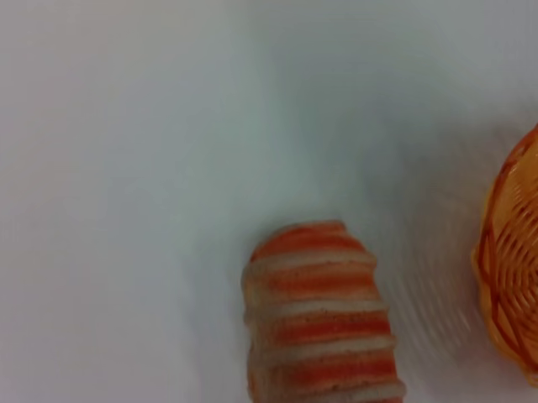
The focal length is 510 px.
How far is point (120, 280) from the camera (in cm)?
22.2
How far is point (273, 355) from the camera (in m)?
0.20
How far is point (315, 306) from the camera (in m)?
0.20
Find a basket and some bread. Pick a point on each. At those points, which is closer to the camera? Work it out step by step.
Basket: pixel (505, 255), depth: about 25.4 cm
Bread: pixel (322, 348), depth: about 19.7 cm
Compare the depths: 19.7 < 25.4
Closer: bread
